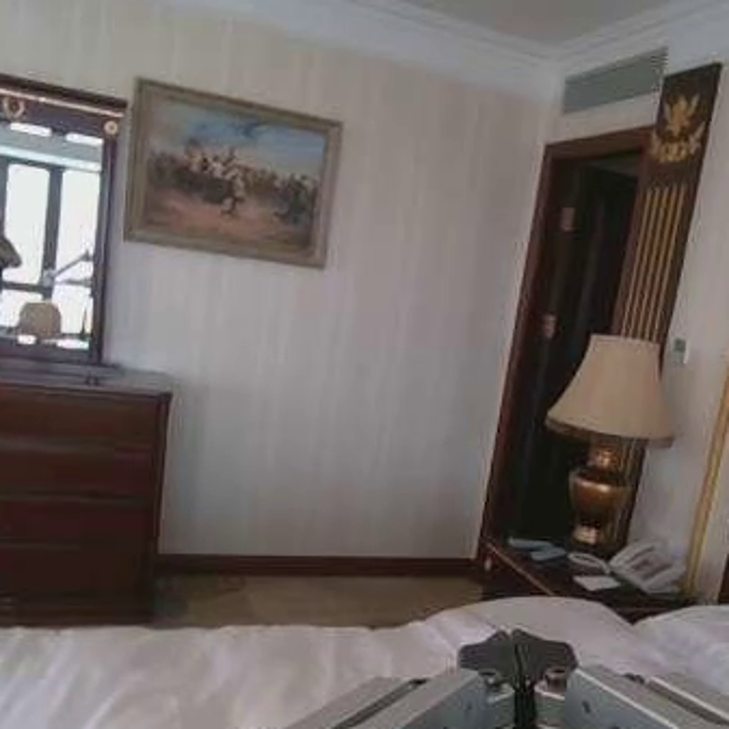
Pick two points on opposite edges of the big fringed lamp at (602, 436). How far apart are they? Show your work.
Real size ≈ 56.2 cm
Opposite edges: (571, 493), (654, 344)
Size in pixels = √((654 - 571)² + (493 - 344)²) = 171 px
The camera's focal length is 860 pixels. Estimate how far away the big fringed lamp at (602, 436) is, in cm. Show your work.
Depth = focal length · real size / size in pixels = 860 · 56.2 / 171 = 282.6 cm
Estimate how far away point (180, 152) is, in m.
3.275
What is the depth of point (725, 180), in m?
2.749
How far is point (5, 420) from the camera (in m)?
2.841
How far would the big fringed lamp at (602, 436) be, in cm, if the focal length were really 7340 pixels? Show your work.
Depth = focal length · real size / size in pixels = 7340 · 56.2 / 171 = 2412.3 cm
